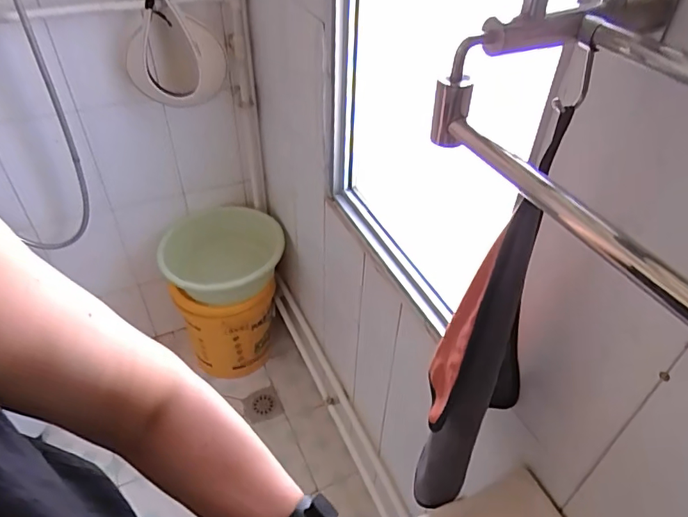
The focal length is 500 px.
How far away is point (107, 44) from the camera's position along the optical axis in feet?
3.642

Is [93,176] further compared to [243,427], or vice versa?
[93,176]

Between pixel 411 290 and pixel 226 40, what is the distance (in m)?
0.754

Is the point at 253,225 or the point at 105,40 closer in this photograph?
the point at 105,40

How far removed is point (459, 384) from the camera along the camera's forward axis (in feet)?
1.696

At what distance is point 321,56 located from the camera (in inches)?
39.11

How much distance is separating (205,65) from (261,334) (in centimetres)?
82.9

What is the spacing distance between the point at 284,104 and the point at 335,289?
21.91 inches

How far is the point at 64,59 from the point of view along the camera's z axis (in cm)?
112.4

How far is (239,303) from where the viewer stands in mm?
1476

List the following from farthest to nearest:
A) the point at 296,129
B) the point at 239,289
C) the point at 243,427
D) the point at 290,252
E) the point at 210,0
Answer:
the point at 290,252, the point at 239,289, the point at 296,129, the point at 210,0, the point at 243,427

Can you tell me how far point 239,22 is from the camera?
1134 millimetres

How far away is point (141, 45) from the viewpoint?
1111mm

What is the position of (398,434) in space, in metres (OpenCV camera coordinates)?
(0.140, 0.452, 1.279)

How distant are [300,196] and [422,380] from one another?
26.12 inches

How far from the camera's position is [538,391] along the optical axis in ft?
2.096

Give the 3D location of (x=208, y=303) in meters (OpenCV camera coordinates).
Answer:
(-0.395, 0.132, 1.480)

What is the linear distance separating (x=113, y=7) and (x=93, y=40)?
98mm

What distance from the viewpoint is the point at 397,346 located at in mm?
1003

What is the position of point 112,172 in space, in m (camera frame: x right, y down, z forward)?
(-0.607, -0.225, 1.342)

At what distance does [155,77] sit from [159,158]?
0.782 feet

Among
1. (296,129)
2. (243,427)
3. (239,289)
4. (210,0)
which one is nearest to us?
(243,427)

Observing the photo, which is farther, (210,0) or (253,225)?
(253,225)
